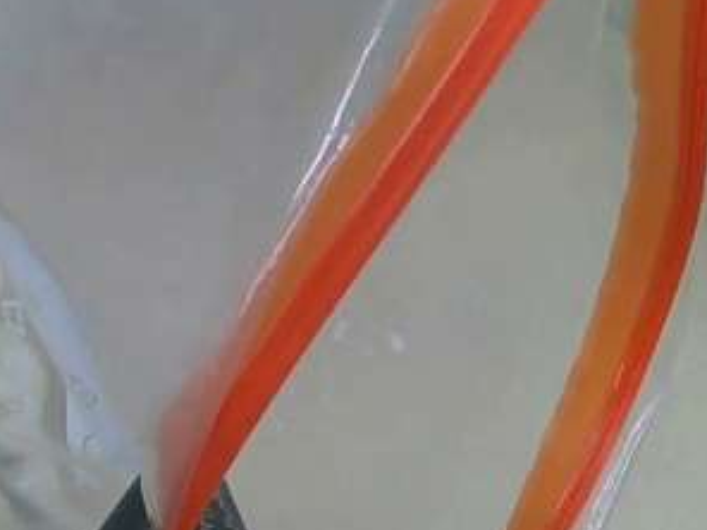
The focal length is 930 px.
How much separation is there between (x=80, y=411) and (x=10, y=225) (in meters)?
0.069

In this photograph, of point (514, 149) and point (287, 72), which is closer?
point (287, 72)

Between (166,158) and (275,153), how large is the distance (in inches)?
1.56

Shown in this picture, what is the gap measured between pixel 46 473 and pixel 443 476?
0.470ft

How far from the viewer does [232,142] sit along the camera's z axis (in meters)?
0.337

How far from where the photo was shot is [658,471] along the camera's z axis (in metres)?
0.368

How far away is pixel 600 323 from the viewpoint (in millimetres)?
371

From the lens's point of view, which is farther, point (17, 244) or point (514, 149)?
point (514, 149)

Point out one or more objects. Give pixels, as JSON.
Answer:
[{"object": "clear zip-top bag", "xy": [175, 32]}]

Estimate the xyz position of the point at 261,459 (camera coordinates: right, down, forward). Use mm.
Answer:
(-33, 70, 328)

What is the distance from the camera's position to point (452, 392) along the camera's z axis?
351 mm

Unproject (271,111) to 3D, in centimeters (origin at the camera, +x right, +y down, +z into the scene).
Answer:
(-3.1, -5.6, 34.2)

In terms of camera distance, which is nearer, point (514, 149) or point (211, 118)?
point (211, 118)

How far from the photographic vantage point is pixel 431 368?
35.0 centimetres

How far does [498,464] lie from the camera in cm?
35.2

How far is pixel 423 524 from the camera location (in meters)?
0.341

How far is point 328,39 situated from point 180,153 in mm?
71

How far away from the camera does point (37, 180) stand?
0.318 m
